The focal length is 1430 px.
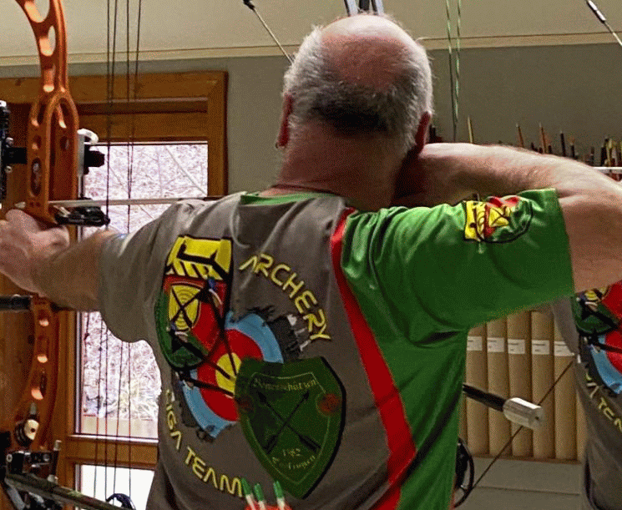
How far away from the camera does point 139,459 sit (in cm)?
456

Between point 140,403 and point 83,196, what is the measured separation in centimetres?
224

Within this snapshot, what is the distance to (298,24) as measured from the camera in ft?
13.0

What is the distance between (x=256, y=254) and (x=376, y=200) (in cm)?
16

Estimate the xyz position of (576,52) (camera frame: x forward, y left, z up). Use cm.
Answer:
(377, -71, 54)

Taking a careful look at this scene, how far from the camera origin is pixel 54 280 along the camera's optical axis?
72.7 inches

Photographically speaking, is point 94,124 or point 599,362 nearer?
point 599,362

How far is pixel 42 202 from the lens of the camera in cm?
217

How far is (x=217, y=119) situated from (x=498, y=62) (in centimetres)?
88

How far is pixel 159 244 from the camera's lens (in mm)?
1639

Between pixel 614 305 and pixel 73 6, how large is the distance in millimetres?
2682

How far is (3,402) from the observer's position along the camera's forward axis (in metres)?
4.64

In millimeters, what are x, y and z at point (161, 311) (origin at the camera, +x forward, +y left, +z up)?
(1624, 167, -64)

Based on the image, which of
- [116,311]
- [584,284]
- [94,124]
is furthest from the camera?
[94,124]

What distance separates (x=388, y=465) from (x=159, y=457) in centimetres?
32

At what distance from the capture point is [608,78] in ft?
12.2

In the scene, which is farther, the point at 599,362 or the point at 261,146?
the point at 261,146

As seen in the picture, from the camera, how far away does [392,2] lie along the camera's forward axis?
3.77 m

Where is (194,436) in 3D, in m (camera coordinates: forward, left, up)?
(1.61, 0.13, -0.20)

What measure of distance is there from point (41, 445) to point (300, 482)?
4.09ft

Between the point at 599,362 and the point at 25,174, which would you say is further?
the point at 25,174

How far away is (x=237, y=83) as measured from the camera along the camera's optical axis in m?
4.25

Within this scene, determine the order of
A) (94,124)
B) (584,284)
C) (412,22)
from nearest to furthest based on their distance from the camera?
(584,284), (412,22), (94,124)
